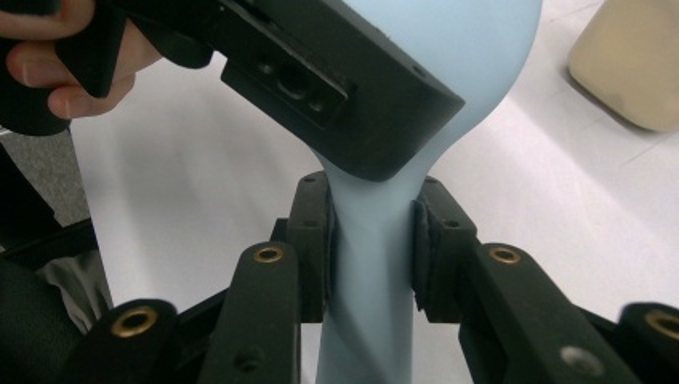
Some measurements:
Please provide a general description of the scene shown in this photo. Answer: A black gripper holds a smooth pale blue object by its narrow part above a white surface. A hand at the upper left holds a black device that partly covers the blue object. A beige object is partly visible at the upper right.
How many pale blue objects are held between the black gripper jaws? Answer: One object
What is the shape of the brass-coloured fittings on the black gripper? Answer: Round and ring-like
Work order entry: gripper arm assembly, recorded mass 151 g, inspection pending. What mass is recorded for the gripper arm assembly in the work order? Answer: The recorded mass is 151 g.
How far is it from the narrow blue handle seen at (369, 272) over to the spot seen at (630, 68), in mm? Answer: 216 millimetres.
